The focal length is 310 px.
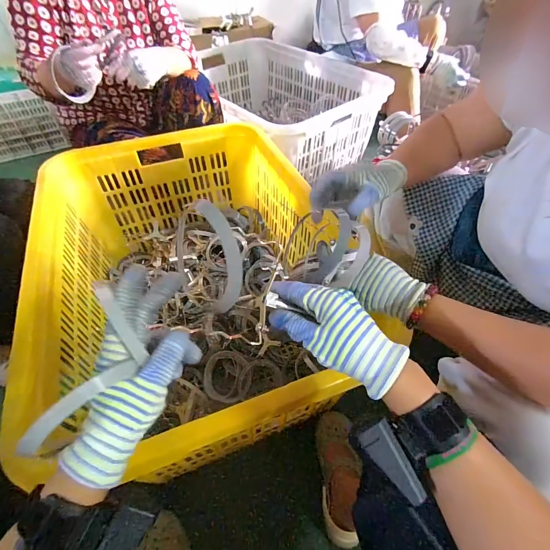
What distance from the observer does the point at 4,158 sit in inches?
62.09

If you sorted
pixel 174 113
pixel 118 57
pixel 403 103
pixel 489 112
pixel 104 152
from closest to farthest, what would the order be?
pixel 489 112
pixel 118 57
pixel 104 152
pixel 174 113
pixel 403 103

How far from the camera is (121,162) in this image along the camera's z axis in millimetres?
890

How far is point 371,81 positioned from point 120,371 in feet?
4.697

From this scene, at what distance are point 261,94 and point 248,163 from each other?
0.896 m

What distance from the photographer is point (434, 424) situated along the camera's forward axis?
25.3 cm

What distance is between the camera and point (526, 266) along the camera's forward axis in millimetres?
452

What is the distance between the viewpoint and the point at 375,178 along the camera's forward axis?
476 millimetres

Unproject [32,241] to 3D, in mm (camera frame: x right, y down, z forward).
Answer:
(-472, -66, 612)

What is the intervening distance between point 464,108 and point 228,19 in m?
1.686

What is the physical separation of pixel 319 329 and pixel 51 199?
75.4 centimetres

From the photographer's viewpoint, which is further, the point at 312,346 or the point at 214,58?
the point at 214,58

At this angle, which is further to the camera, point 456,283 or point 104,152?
point 104,152

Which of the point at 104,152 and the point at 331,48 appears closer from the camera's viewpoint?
the point at 104,152

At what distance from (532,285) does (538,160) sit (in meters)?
0.174

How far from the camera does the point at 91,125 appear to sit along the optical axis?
1.071m

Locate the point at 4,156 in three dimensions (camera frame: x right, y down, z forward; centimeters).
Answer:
(-135.9, -59.7, 157.7)

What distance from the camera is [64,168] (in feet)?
2.645

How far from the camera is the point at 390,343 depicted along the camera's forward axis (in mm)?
281

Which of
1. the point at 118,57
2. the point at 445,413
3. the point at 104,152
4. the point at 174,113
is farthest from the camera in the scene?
the point at 174,113

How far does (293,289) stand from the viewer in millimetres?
304

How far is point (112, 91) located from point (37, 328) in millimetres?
902

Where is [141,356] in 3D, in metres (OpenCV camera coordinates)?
(-0.114, 0.070, 0.269)
